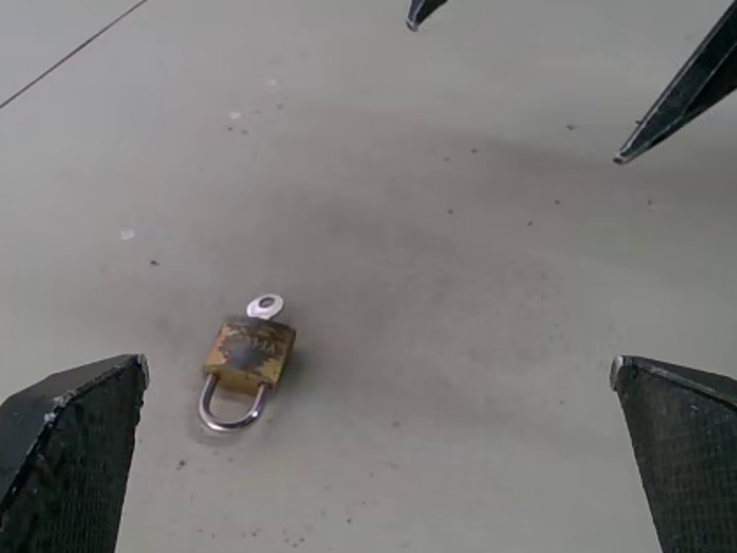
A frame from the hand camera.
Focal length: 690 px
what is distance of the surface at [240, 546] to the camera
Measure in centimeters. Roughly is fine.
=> 17 cm.
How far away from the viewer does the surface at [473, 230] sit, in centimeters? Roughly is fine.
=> 27 cm.
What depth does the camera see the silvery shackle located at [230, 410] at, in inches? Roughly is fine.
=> 8 in.
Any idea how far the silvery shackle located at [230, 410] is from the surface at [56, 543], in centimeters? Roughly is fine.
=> 13 cm.
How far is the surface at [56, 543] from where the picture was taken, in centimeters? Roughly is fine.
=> 7 cm.
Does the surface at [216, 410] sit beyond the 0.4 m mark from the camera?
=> No.
